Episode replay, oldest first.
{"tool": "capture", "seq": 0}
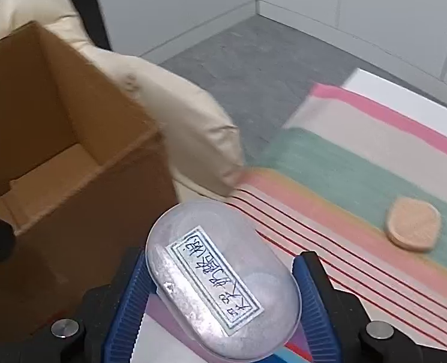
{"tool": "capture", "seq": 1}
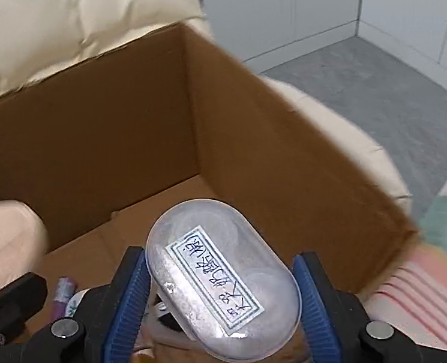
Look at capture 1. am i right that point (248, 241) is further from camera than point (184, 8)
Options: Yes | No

No

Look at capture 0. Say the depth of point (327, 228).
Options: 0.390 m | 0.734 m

0.390 m

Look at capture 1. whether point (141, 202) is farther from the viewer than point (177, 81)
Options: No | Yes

Yes

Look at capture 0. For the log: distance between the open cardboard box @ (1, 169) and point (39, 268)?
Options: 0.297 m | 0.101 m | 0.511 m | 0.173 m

0.297 m

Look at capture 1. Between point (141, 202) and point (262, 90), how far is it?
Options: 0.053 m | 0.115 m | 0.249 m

0.249 m

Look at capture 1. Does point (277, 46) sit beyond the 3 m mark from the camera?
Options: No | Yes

No

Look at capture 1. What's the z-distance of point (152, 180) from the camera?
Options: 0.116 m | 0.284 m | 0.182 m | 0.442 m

0.442 m

